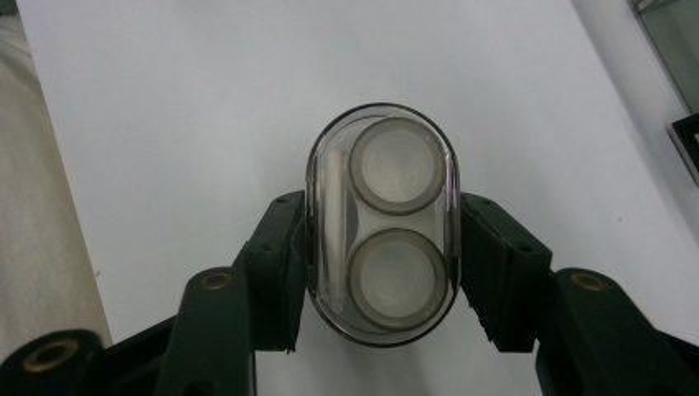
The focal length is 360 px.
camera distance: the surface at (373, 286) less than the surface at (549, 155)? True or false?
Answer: True
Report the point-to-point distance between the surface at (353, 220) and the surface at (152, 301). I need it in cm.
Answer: 9 cm
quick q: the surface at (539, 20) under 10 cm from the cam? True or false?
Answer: False
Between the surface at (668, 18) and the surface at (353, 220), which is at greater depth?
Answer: The surface at (668, 18)
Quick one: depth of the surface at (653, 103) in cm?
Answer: 13 cm
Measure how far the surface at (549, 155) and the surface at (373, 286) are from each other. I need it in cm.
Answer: 9 cm
